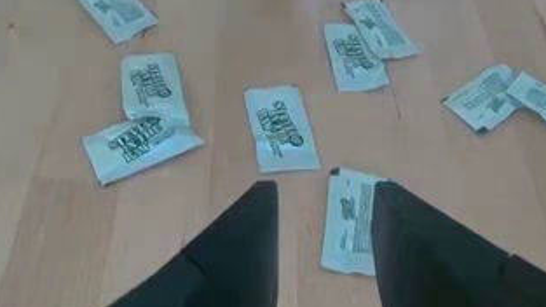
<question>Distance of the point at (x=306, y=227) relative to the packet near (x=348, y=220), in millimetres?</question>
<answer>about 23 mm</answer>
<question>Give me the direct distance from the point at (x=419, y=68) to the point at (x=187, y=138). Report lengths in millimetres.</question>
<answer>about 163 mm</answer>
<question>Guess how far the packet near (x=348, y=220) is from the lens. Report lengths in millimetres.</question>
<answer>about 306 mm</answer>
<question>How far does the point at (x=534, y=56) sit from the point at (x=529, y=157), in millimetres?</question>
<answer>about 93 mm</answer>
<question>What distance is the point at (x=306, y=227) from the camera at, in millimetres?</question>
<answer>about 302 mm</answer>
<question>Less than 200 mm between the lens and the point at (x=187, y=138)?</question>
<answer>no</answer>
